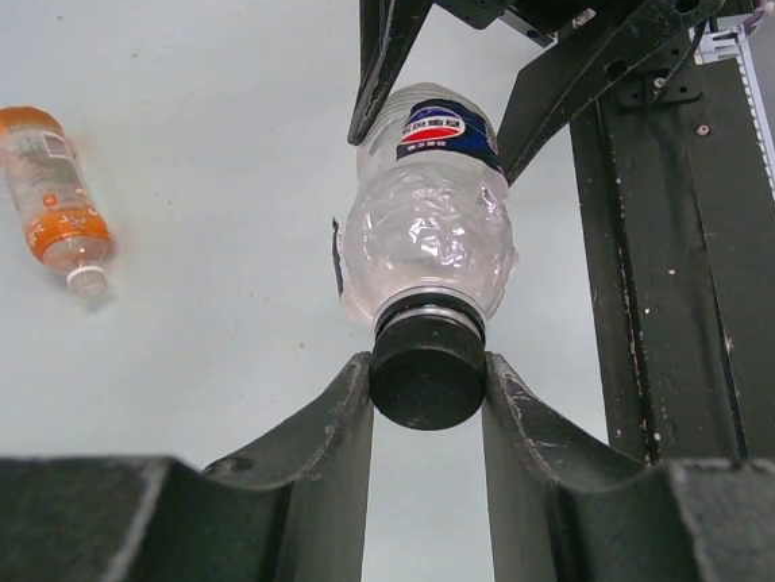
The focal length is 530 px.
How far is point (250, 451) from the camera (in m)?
0.081
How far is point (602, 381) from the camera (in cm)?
41.3
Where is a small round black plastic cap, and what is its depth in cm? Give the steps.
Location: (427, 374)
Edges: (370, 372), (485, 372)
Span in the image = 485 - 370 = 115 px
Actual span: about 2.8 cm
Depth = focal length * actual span / span in the image = 530 * 2.8 / 115 = 12.9 cm
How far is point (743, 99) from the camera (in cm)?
45.0
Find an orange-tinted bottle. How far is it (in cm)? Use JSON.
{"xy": [68, 235], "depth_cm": 47.3}
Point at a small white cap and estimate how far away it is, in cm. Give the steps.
Location: (85, 280)
Edges: (80, 266), (95, 296)
Span in the image = sqrt((95 - 80)^2 + (296 - 266)^2) = 34 px
Actual span: about 3.1 cm
Depth = focal length * actual span / span in the image = 530 * 3.1 / 34 = 48.3 cm
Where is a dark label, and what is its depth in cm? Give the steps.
Location: (439, 124)
Edges: (404, 127), (495, 138)
Span in the image = sqrt((495 - 404)^2 + (138 - 127)^2) = 92 px
Actual span: about 3.4 cm
Depth = focal length * actual span / span in the image = 530 * 3.4 / 92 = 19.6 cm
